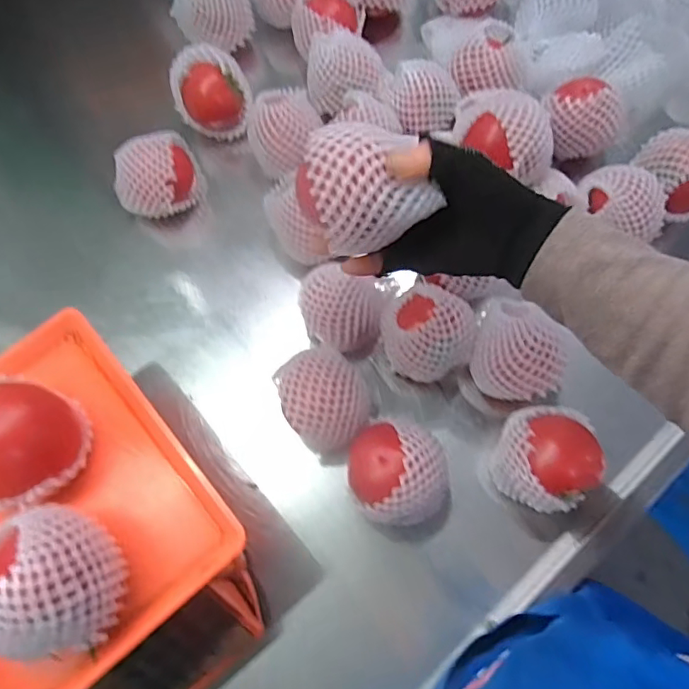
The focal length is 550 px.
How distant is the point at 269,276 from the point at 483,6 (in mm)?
403

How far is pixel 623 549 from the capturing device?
1.200 m

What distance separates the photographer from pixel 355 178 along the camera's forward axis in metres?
0.326

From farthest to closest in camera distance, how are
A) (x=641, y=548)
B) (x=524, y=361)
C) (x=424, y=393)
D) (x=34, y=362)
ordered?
(x=641, y=548), (x=424, y=393), (x=524, y=361), (x=34, y=362)

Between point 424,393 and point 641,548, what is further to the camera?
point 641,548

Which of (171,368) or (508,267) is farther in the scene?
(171,368)

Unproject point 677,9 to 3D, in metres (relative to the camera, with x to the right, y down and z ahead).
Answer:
(0.371, -0.373, 0.612)

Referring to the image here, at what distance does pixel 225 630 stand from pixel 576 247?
38.0cm

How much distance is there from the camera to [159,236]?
23.97 inches

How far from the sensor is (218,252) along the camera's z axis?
594 mm

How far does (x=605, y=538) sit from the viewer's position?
1.575 ft

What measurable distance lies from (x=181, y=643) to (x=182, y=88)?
0.531 meters

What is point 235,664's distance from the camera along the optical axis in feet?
1.457

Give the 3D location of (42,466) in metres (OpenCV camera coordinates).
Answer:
(-0.201, 0.081, 0.365)

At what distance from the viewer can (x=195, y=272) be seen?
1.910 ft

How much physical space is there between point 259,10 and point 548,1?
0.332 meters

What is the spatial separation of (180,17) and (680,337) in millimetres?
616

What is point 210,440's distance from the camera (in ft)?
1.731

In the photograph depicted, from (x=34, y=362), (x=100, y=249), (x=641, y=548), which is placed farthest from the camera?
(x=641, y=548)

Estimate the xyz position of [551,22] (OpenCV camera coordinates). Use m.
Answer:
(0.232, -0.362, 0.617)

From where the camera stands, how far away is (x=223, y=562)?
369 millimetres

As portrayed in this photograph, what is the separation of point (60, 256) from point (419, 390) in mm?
422

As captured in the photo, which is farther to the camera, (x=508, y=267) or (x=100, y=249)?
(x=100, y=249)
